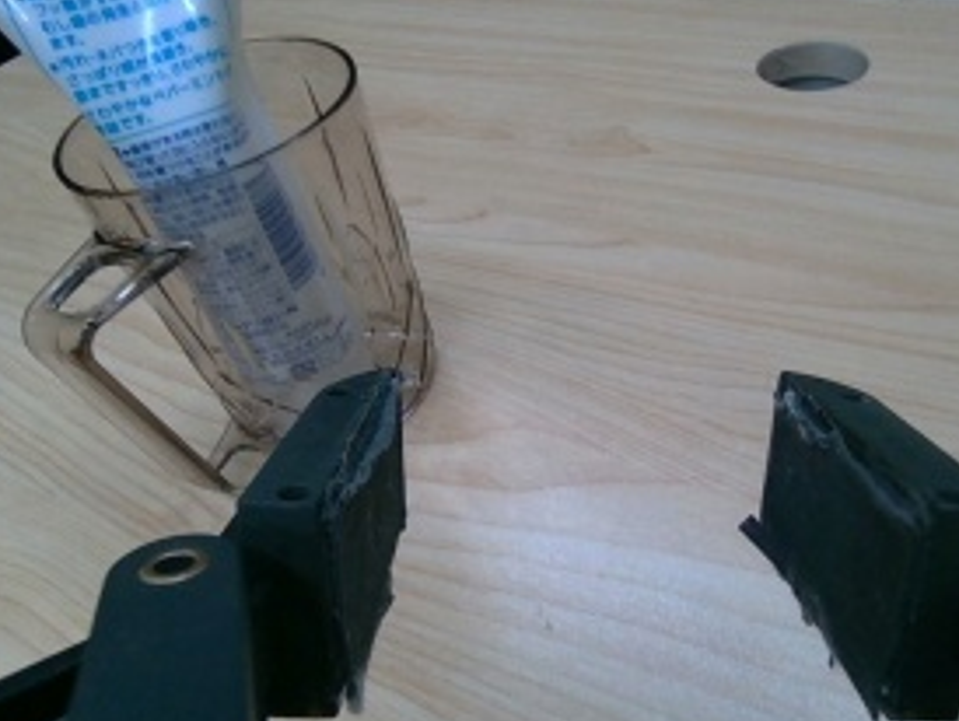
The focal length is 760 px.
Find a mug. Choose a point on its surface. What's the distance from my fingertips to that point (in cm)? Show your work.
Where the fingertips would meet: at (583, 446), depth: about 11.2 cm
Mug: at (285, 323), depth: about 19.8 cm
Forward = object depth - fingertip depth = 19.8 - 11.2 = 8.6 cm
Right of the fingertips: about -7.1 cm
Down from the fingertips: about -2.7 cm
Straight-line distance = sqrt(forward^2 + right^2 + down^2) = sqrt(8.6^2 + (-7.1)^2 + (-2.7)^2) = 11.5 cm
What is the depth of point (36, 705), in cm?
6.5
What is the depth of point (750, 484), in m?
0.207
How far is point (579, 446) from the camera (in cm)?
22.6
